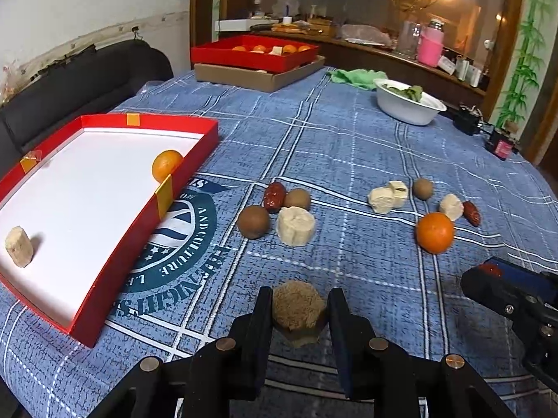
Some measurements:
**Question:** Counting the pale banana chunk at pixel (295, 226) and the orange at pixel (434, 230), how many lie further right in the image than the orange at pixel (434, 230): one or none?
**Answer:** none

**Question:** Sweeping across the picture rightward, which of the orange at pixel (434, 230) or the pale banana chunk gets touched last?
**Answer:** the orange

